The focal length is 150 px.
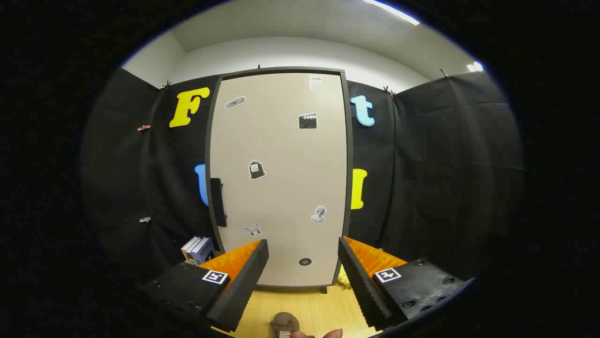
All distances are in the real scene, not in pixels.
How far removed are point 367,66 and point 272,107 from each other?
4.376 ft

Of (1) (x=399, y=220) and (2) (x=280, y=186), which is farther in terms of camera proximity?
(1) (x=399, y=220)

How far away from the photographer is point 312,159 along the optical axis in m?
0.398

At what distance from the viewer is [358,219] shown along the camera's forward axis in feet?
3.512

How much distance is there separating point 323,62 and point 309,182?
48.21 inches

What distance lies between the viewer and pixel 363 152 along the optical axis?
1024mm

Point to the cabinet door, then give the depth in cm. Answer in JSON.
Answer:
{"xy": [281, 178], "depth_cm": 39.9}

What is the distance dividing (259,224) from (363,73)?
1.481 m

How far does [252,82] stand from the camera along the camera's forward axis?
36.5 centimetres

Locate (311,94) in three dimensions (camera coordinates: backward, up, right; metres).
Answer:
(-0.379, 0.263, 0.023)

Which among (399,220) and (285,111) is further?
(399,220)

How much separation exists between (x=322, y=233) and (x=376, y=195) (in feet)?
2.685

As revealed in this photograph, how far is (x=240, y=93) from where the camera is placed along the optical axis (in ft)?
1.201

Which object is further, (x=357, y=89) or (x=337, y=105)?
(x=357, y=89)

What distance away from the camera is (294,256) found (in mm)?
427

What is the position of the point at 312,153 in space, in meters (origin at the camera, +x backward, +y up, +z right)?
(-0.396, 0.064, 0.023)

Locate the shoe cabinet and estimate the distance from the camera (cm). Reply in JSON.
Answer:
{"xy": [349, 155], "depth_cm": 39.9}

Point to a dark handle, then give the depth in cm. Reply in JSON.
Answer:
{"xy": [218, 202], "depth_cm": 39.2}

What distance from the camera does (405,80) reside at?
1.058 m

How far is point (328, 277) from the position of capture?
0.446m

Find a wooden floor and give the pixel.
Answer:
(309, 305)
